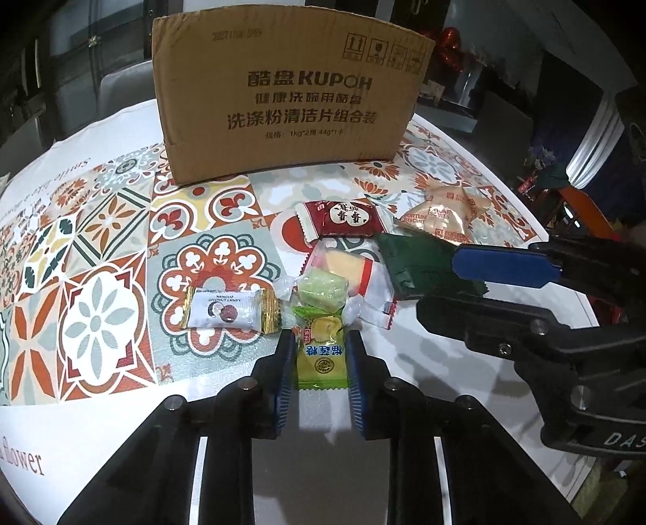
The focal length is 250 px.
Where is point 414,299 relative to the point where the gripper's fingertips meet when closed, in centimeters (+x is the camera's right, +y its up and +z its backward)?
(6.0, 1.9, -2.0)

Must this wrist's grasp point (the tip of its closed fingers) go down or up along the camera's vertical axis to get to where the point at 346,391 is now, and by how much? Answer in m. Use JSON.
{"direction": "down", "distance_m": 0.026}

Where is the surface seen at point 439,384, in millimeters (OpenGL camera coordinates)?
(72, -66, -126)

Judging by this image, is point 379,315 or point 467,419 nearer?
point 467,419

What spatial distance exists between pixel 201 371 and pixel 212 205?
12.8 cm

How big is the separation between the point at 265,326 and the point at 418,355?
0.091 m

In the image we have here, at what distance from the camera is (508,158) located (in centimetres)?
98.1

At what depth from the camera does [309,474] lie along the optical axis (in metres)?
0.093

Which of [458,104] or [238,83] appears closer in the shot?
[238,83]

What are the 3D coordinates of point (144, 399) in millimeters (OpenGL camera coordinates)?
(-95, -67, -97)

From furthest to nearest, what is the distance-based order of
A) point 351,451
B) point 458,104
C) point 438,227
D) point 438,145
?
point 458,104, point 438,145, point 438,227, point 351,451

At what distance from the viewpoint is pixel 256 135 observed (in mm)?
177

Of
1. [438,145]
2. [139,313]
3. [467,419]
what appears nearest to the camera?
[467,419]

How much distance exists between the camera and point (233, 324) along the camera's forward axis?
0.124 metres

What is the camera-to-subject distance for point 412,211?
0.602 ft

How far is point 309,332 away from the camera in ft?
0.397

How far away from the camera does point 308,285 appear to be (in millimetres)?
129

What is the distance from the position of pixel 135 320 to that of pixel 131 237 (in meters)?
0.075

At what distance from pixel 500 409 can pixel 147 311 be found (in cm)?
24.0

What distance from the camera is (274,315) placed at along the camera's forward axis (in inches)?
5.16

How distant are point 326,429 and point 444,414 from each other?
6.5 cm

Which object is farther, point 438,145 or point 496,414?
point 438,145

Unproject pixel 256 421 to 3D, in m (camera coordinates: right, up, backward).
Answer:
(-0.020, -0.046, -0.067)

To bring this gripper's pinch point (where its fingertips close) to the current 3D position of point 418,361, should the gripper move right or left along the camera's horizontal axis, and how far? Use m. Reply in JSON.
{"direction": "right", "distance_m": 0.059}

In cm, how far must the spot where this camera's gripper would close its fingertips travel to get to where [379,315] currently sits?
4.1

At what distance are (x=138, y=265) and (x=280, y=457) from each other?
0.151 meters

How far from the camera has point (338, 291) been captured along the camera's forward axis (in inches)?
5.01
